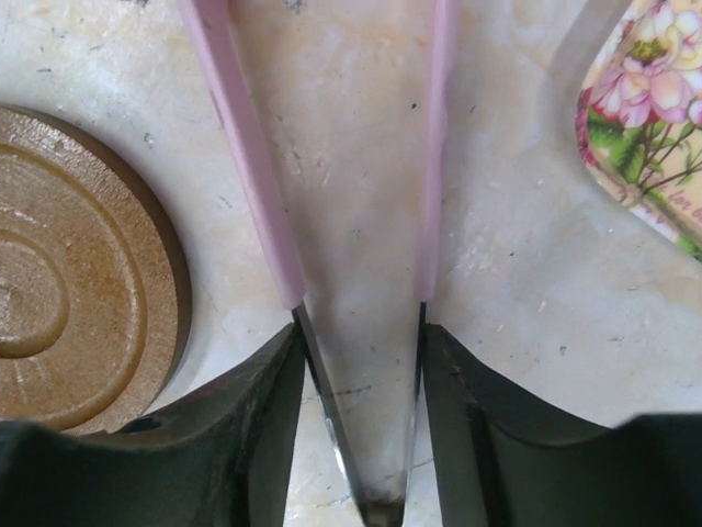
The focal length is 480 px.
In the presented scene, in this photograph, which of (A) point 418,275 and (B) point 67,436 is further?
(A) point 418,275

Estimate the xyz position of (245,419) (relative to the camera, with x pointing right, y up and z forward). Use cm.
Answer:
(-1.8, -2.6, 8.0)

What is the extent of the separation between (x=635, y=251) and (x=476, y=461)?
4.18 inches

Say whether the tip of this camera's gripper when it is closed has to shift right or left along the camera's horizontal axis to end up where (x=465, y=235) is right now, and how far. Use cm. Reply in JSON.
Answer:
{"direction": "right", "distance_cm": 3.0}

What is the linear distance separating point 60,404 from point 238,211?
0.08 m

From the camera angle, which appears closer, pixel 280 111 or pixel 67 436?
pixel 67 436

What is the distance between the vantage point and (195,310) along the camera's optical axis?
0.501 feet

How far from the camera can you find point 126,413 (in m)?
0.15

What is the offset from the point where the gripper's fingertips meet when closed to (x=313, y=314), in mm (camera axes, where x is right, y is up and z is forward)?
(-17, 5, 3)

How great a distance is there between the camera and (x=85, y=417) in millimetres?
154

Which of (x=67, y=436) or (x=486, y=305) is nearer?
(x=67, y=436)

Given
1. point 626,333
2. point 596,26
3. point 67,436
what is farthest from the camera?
point 626,333

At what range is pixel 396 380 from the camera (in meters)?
0.16

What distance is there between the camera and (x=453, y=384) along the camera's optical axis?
0.09 metres

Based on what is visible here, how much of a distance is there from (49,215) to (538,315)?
0.15 m

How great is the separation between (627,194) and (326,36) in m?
0.09

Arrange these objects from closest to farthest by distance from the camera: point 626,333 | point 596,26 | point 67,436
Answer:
point 67,436
point 596,26
point 626,333

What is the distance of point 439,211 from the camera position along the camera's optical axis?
14.1cm

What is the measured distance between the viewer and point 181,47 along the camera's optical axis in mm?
133

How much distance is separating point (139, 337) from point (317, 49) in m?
0.10

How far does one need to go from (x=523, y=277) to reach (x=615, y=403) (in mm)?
57

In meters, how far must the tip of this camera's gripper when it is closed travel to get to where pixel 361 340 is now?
0.006

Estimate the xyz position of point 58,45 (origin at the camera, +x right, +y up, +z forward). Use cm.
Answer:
(-8.0, 6.0, 13.5)

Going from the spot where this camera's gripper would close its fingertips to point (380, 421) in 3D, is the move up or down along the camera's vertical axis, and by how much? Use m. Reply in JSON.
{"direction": "down", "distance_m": 0.032}

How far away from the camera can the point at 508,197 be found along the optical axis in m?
0.14

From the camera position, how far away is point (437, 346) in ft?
0.39

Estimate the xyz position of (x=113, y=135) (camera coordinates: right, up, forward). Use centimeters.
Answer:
(-6.8, 3.7, 14.0)
